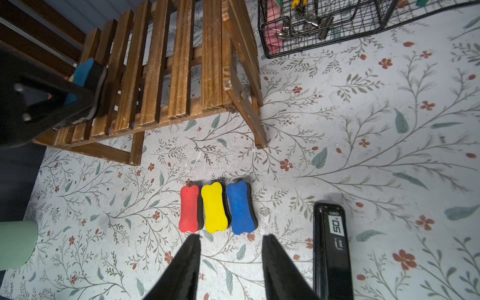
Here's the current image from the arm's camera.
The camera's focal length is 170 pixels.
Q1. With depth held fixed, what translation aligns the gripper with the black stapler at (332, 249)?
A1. Move 11.0cm right and 8.9cm down.

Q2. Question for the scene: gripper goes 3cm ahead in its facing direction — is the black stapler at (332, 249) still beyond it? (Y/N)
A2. Y

